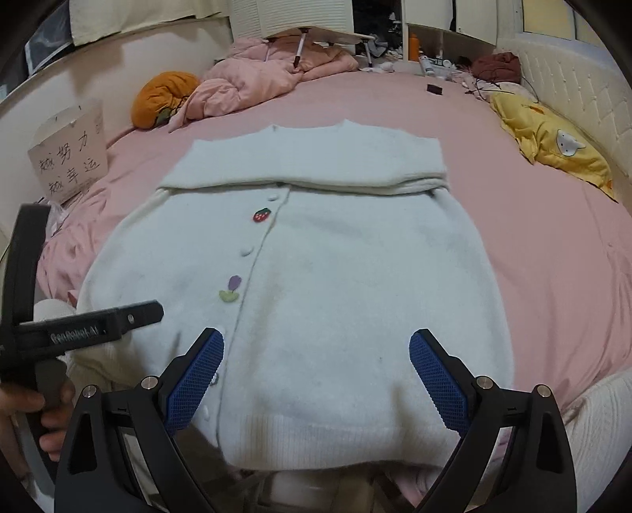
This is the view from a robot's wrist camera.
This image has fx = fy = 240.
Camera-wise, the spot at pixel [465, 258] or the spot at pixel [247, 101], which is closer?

It looks like the spot at pixel [465, 258] is nearer.

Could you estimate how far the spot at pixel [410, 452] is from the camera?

Close to 11.8 centimeters.

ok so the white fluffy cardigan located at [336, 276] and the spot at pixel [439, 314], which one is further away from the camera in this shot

The more distant is the white fluffy cardigan located at [336, 276].

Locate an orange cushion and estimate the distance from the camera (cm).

[162, 99], 65.3 centimeters

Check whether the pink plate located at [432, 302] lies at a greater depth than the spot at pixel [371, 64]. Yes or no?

I can't spot any pink plate.

